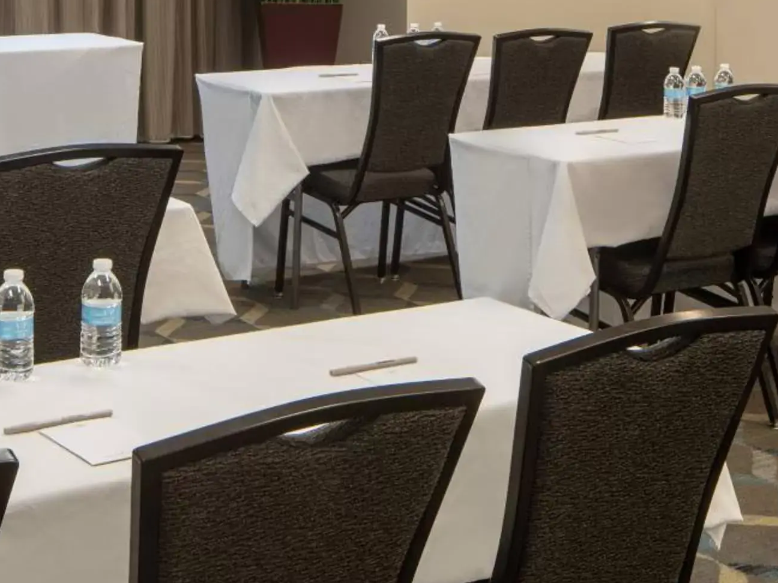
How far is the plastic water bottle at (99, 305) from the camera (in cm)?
283.2
